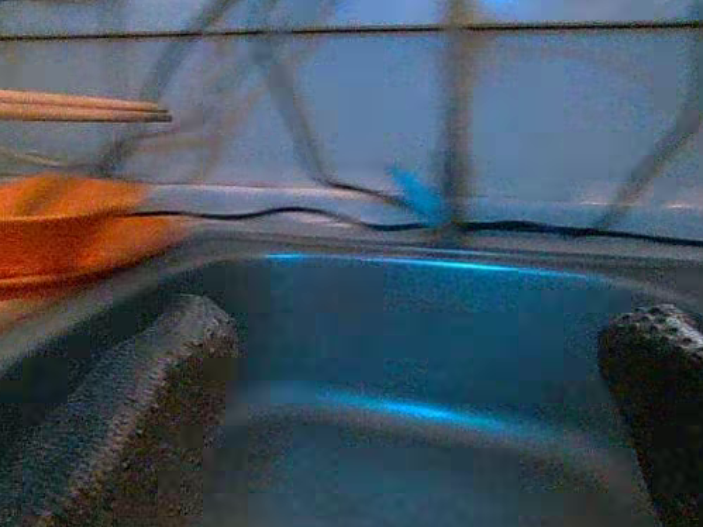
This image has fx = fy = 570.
Has the point at (406, 237) got more than 100 cm of space between it and the camera? True or false?
false
Work out how far the point at (73, 296) is from the camera's viewpoint.
45.2 cm or so.
Determine whether the point at (465, 141) or the point at (34, 300) is closer to the camera.
the point at (34, 300)
Give the depth of the point at (158, 21) relative to the camera.
The point at (158, 21) sits about 59.0 cm away.
